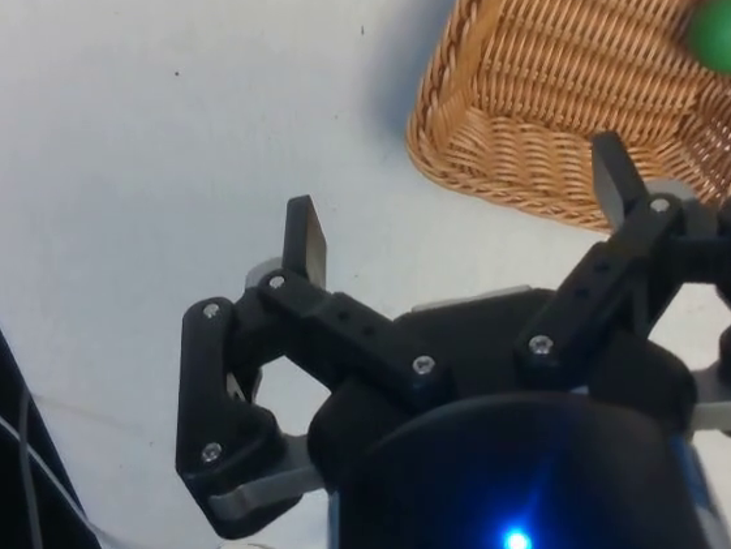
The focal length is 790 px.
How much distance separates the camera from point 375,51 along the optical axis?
46.4 cm

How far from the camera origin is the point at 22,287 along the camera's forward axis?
593 mm

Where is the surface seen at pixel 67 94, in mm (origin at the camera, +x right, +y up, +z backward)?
(-183, 110, -488)

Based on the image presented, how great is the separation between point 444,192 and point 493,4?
0.472ft

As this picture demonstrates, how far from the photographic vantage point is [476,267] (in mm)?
567

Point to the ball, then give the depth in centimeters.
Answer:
[730, 29], 40.5 centimeters

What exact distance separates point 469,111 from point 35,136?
0.274m

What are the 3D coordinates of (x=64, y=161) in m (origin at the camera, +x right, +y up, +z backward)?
(-0.197, 0.074, -0.520)

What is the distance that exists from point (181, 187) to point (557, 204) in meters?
0.244

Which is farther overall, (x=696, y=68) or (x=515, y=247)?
(x=515, y=247)

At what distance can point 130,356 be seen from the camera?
63.9 cm

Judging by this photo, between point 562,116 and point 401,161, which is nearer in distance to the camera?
point 562,116

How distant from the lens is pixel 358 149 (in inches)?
19.94

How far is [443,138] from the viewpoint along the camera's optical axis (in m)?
0.444

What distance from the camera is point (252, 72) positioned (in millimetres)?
475

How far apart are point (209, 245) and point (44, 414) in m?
0.255

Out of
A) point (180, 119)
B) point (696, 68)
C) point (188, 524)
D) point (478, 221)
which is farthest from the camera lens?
point (188, 524)

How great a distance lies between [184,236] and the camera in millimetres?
557
